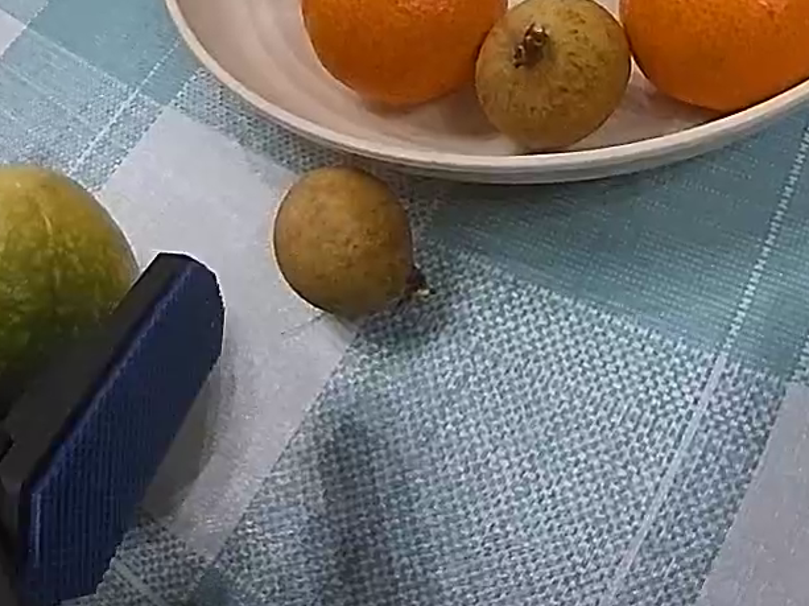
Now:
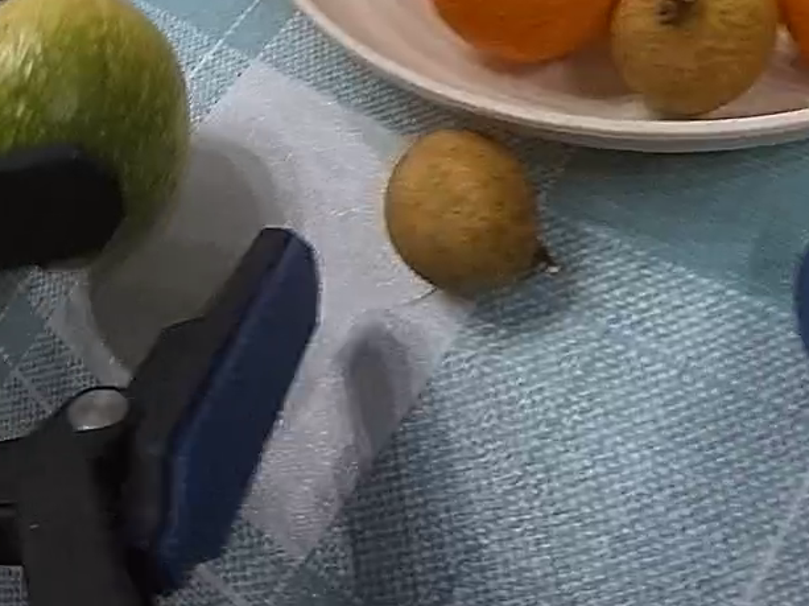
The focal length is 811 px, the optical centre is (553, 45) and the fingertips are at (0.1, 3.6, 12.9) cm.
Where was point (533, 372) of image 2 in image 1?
[411, 387]
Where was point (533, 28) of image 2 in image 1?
[401, 74]
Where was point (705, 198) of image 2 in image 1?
[569, 225]
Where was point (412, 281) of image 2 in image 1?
[302, 307]
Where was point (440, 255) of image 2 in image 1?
[320, 281]
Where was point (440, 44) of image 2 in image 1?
[327, 89]
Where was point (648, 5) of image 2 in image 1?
[504, 50]
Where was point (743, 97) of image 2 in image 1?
[600, 130]
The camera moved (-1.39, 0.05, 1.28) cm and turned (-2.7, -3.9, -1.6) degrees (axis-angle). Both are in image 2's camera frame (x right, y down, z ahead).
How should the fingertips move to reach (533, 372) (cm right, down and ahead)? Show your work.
Match in image 1: (411, 387)
Lens distortion: too large to triangulate
Depth by eye ≈ 12.0 cm
Right of the camera ≈ -0.3 cm
Down from the camera ≈ 5.1 cm
Offset = (right, down, depth) − fingertips = (-0.3, 5.1, 12.0) − (0.1, 3.6, 12.9) = (-0.4, 1.5, -0.9) cm
If I closed now, would that point be between the fingertips? maybe
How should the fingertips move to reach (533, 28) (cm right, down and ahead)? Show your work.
Match in image 1: (401, 74)
Lens distortion: small
Without the rotation = (401, 74) rotated by (2.7, 3.9, 1.6) degrees = (457, 32)
Parallax in x = 457 − 533 = -76 px
Pixels from centre = 457 − 553 = -96 px
Depth = (focal length × move right − pixels from centre × move ahead) / parallax = (811 × (-1.39) − (-96) × 1.28) / (-76) = (-1127.29 − (-122.88)) / (-76) = -1004.41 / (-76) = 13.2 cm
Right of the camera = (x − centre x) × depth / focal length = (533 − 553) × 13.2 / 811 = -0.3 cm
Down from the camera = (y − centre y) × depth / focal length = (28 − 45) × 13.2 / 811 = -0.3 cm
Offset = (right, down, depth) − fingertips = (-0.3, -0.3, 13.2) − (0.1, 3.6, 12.9) = (-0.4, -3.9, 0.3) cm
If I closed now, would that point be between the fingertips? no
